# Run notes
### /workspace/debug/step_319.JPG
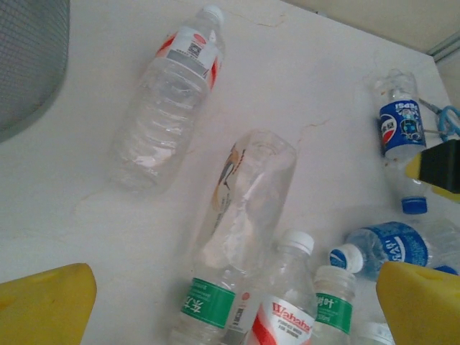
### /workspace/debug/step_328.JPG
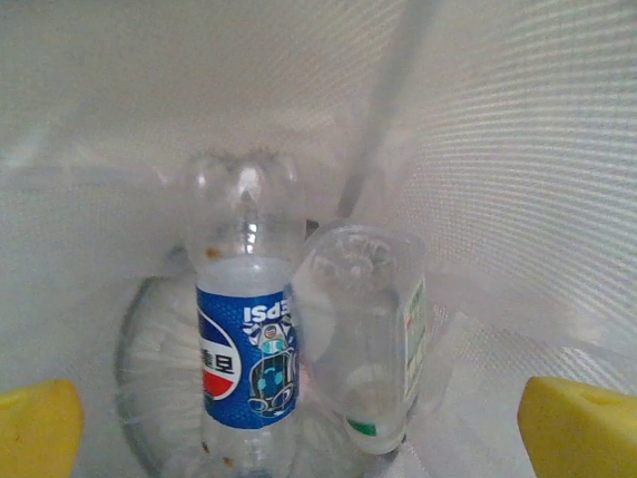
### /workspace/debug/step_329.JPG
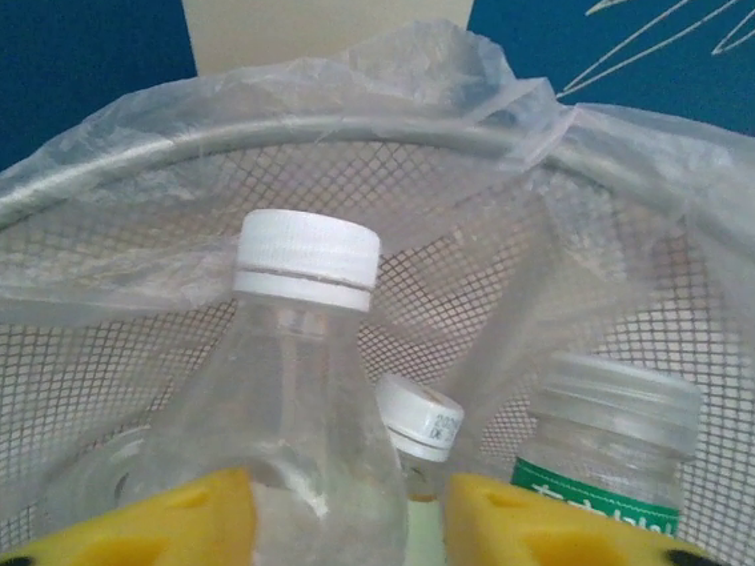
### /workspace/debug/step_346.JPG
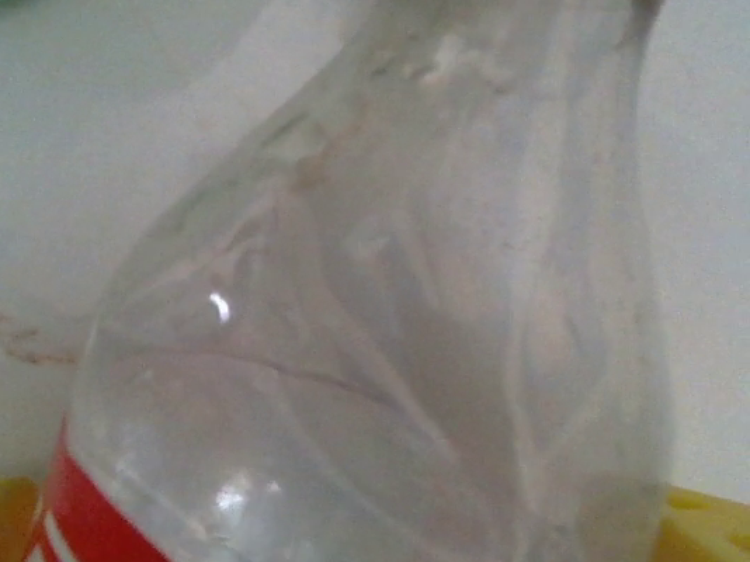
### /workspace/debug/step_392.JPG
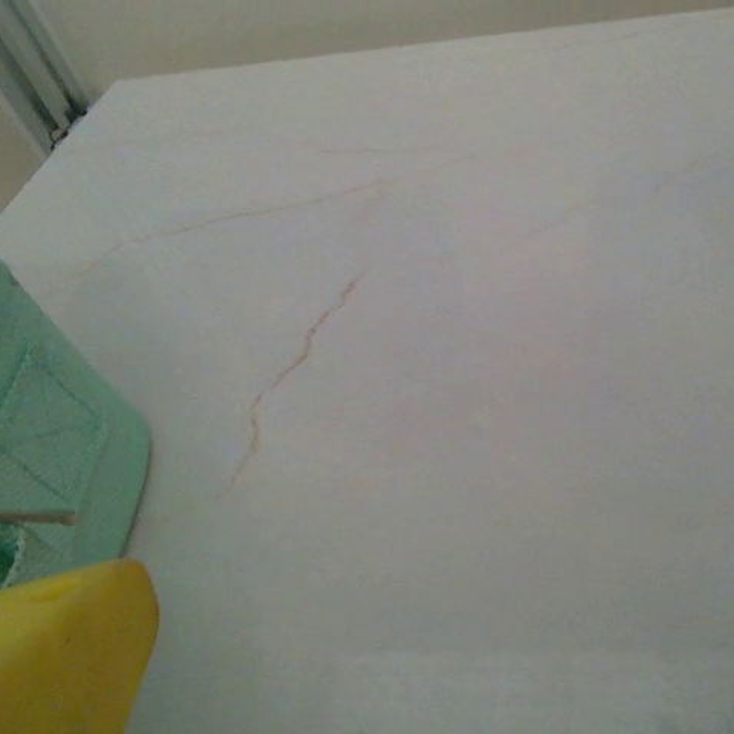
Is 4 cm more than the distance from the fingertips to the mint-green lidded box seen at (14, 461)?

No.

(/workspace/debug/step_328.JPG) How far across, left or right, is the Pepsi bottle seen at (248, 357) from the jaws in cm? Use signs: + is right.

-2.4

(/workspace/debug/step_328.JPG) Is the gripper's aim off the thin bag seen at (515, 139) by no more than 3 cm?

No.

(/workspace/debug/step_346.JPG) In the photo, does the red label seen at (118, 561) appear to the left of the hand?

Yes.

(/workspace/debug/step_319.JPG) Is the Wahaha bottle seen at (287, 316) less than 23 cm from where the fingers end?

Yes.

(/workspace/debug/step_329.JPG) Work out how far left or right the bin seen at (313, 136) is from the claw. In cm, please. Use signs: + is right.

-0.9

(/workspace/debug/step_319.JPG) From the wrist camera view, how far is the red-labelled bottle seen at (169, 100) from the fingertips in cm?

18.2

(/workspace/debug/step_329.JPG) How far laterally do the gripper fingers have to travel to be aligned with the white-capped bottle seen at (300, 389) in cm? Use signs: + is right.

-0.9

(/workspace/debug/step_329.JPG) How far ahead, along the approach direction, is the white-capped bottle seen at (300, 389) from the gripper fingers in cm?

1.7

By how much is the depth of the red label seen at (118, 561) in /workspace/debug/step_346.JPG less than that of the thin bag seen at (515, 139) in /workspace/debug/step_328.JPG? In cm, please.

7.8

